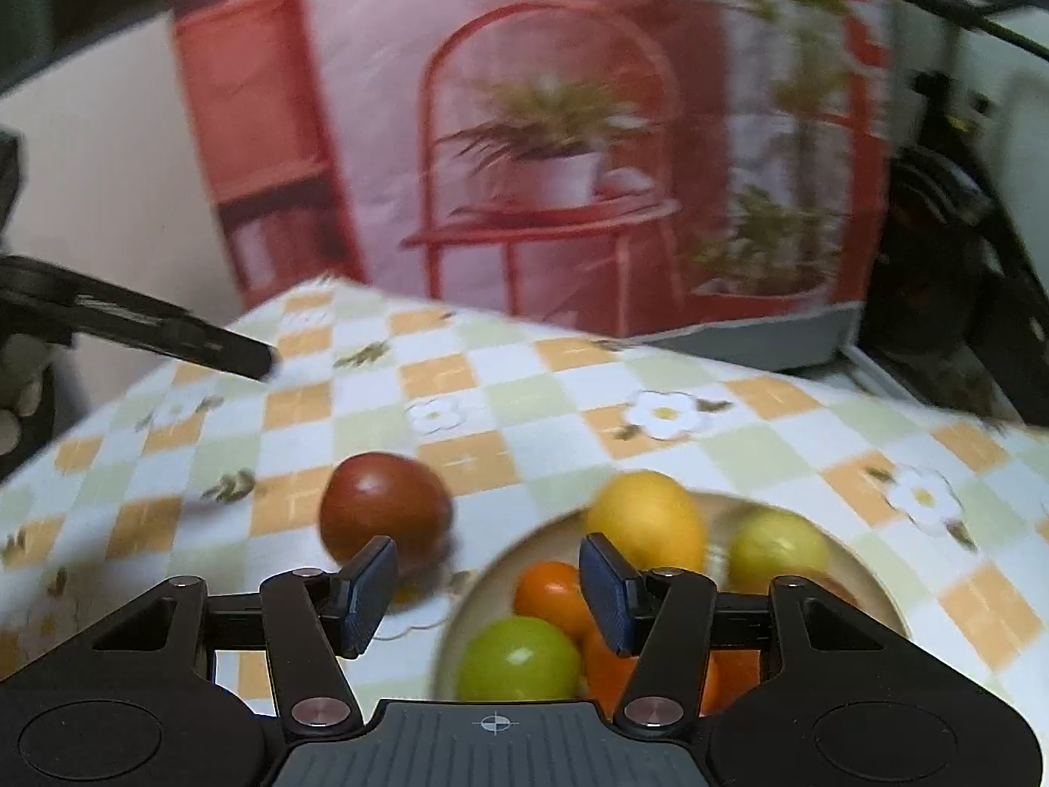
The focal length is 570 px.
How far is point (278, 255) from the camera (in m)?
0.808
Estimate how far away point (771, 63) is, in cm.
74.3
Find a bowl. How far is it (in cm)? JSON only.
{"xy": [868, 584], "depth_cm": 19.8}
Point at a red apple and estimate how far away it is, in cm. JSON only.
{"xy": [386, 509], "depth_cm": 24.5}
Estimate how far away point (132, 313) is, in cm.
18.4
